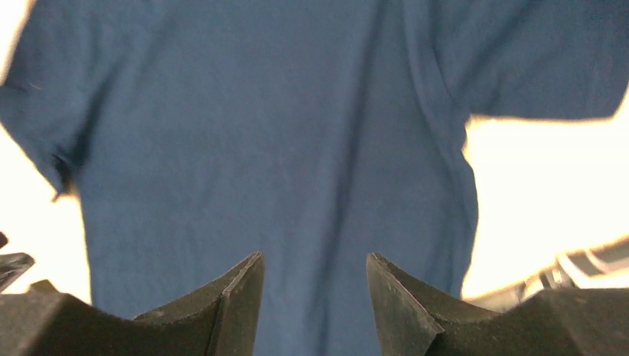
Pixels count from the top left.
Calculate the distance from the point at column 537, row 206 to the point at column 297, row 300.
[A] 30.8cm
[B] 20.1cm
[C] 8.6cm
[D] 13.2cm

[B] 20.1cm

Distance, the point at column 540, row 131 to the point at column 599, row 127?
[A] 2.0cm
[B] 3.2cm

[B] 3.2cm

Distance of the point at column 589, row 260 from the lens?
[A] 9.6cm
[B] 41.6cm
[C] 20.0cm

[C] 20.0cm

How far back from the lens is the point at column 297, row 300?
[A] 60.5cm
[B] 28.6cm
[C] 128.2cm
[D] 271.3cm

[B] 28.6cm

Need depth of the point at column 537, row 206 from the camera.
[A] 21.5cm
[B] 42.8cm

[A] 21.5cm

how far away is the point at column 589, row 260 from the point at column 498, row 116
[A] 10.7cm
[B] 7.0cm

[A] 10.7cm

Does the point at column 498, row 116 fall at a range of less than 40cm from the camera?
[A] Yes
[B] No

[A] Yes

